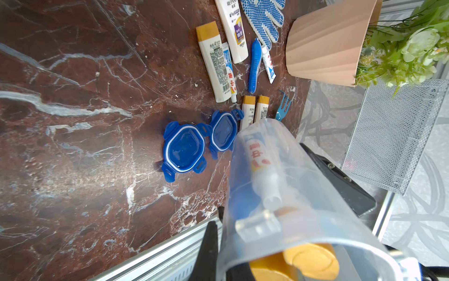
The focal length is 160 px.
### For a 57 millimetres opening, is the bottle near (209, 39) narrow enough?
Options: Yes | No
Yes

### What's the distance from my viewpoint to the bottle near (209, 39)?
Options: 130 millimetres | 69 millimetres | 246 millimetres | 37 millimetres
246 millimetres

